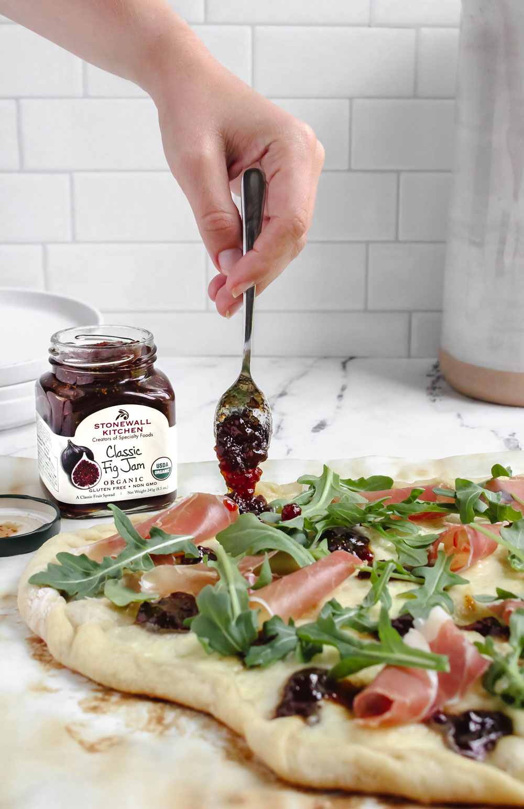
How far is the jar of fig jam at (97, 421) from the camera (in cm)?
82.8
